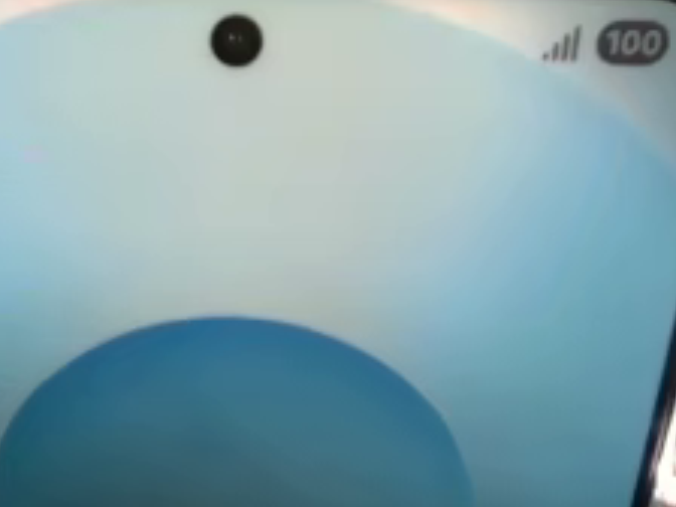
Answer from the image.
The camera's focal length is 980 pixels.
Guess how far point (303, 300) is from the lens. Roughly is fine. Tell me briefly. Point (303, 300) sits 8 cm from the camera.
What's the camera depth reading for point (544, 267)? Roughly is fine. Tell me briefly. The z-distance from the camera to point (544, 267) is 8 cm.
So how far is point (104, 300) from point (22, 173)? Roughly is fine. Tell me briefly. The estimated distance from point (22, 173) to point (104, 300) is 1 cm.
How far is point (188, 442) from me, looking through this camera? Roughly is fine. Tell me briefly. By my estimate, point (188, 442) is 8 cm from the camera.
